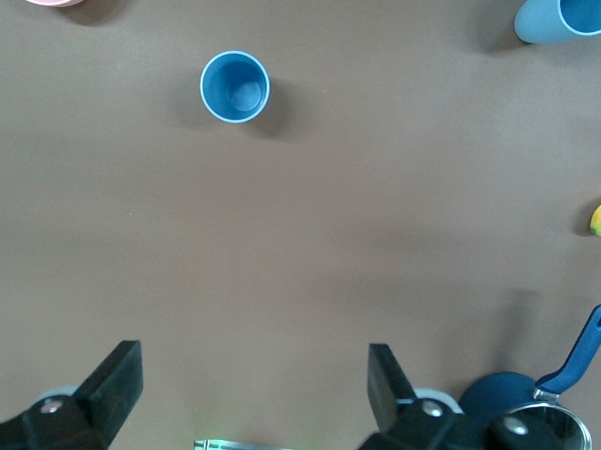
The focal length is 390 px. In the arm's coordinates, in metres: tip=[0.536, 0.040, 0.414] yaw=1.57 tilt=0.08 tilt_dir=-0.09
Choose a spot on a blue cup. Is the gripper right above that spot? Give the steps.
Blue cup: pixel (234, 83)
Where the gripper would land: (275, 196)
Offset right in the image ≈ -0.054 m
Offset up in the image ≈ 0.161 m
Image right, in the arm's axes = (cos(yaw), sin(yaw)) = (cos(1.57), sin(1.57)) = (0.001, 1.000)
Image up, in the arm's axes = (-sin(yaw), cos(yaw)) = (-1.000, 0.001)
Move = offset right × image right + offset up × image up = -0.054 × (0.001, 1.000) + 0.161 × (-1.000, 0.001) = (-0.161, -0.054) m
Goal = tip + move = (0.536, 0.040) + (-0.161, -0.054) = (0.375, -0.014) m
Distance to move = √((-0.161)² + (-0.054)²) = 0.170 m
Lined up (within 0.02 m)? 0.170 ≥ 0.02, so no
